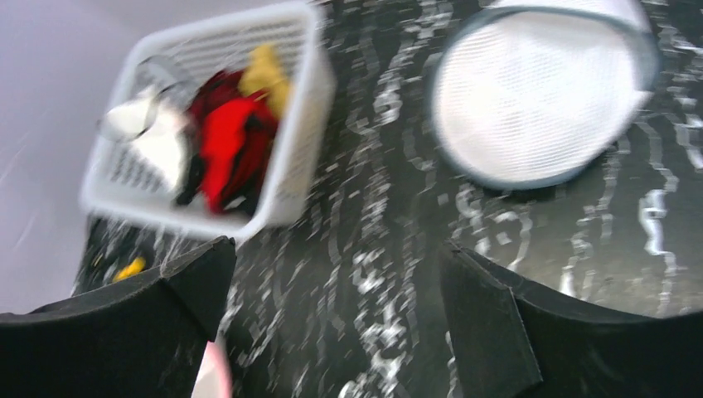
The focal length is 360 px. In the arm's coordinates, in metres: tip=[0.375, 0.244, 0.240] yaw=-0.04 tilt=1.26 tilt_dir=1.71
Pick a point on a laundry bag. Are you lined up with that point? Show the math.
Laundry bag: at (548, 70)
Where the gripper would land if it went straight down: (458, 290)
Gap right in the picture ≈ 0.107 m
Gap up in the picture ≈ 0.173 m
Picture right, in the arm's axes = (cos(yaw), sin(yaw)) = (cos(-0.04), sin(-0.04)) = (0.999, -0.040)
Picture up, in the arm's axes = (-sin(yaw), cos(yaw)) = (0.040, 0.999)
Move = gap right · picture right + gap up · picture up = 0.107 · (0.999, -0.040) + 0.173 · (0.040, 0.999) = (0.114, 0.169) m
Target = tip + move = (0.375, 0.244) + (0.114, 0.169) = (0.489, 0.413) m
Distance to move = √(0.114² + 0.169²) = 0.204 m
Lined up (within 0.02 m)? 0.204 ≥ 0.02, so no
